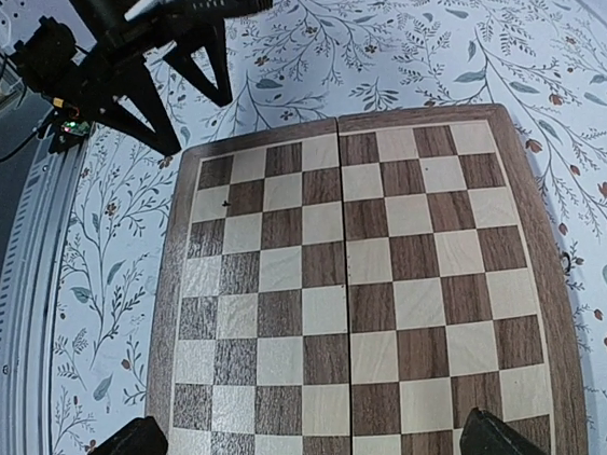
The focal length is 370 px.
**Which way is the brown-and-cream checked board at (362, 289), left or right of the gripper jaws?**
My answer: right.

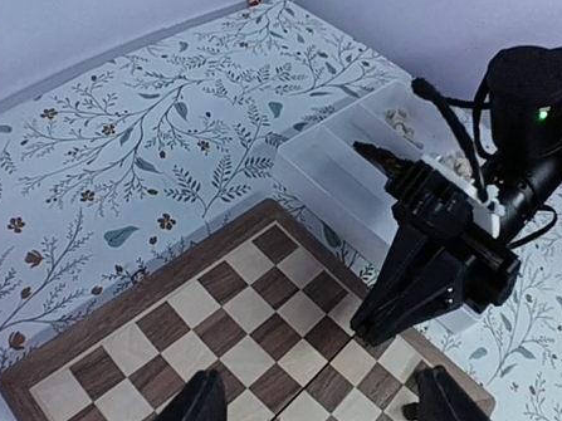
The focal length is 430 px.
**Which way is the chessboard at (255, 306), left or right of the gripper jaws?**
My answer: left.

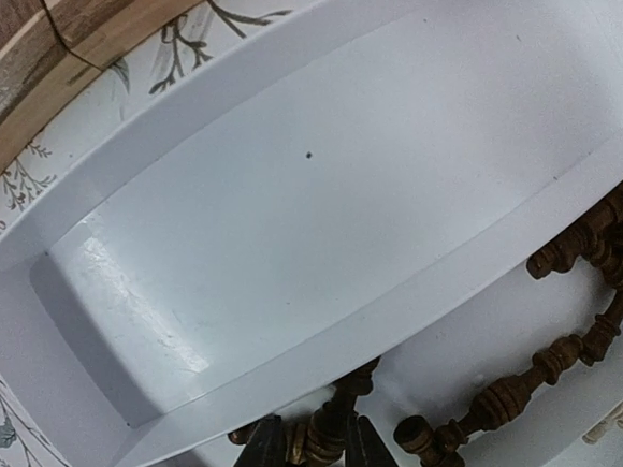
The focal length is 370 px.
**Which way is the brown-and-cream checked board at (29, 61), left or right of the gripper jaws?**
My answer: left.

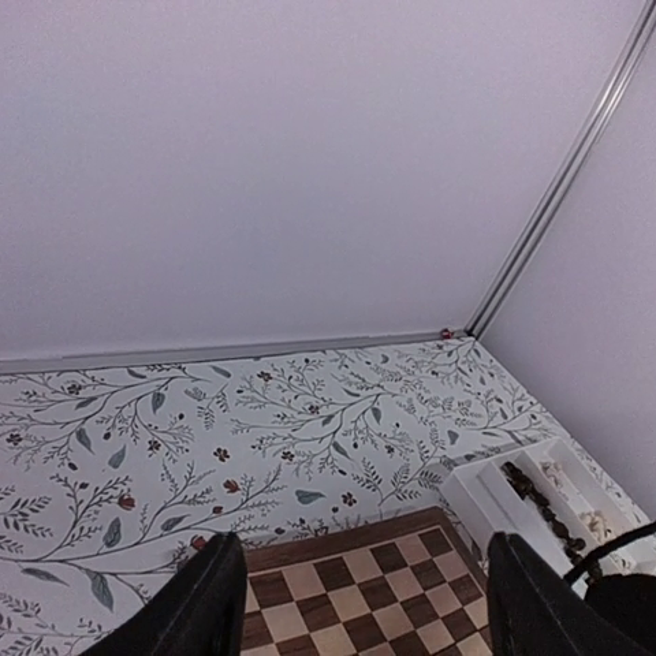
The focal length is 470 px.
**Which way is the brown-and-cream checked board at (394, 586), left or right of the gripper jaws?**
My answer: right.

